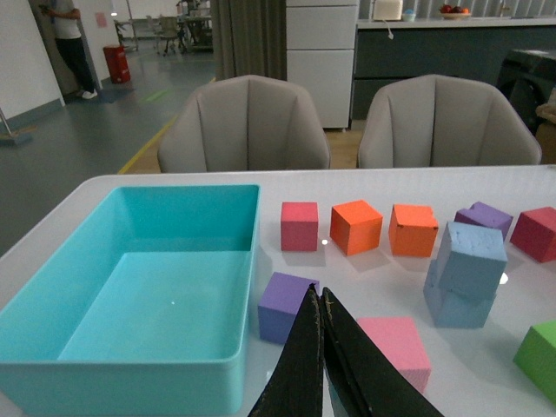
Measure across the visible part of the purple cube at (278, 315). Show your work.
Real size ≈ 8.6 cm
Endpoints: (266, 340), (298, 276)
Apparent size = sqrt((298 - 266)^2 + (340 - 276)^2) = 72 px
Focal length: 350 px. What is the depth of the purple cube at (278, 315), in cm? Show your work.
Depth = focal length * real size / apparent size = 350 * 8.6 / 72 = 41.8 cm
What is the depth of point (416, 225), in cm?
51.7
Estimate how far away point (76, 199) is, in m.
0.750
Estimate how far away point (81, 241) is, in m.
0.459
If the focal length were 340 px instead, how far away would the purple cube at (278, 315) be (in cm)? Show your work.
Depth = focal length * real size / apparent size = 340 * 8.6 / 72 = 40.6 cm
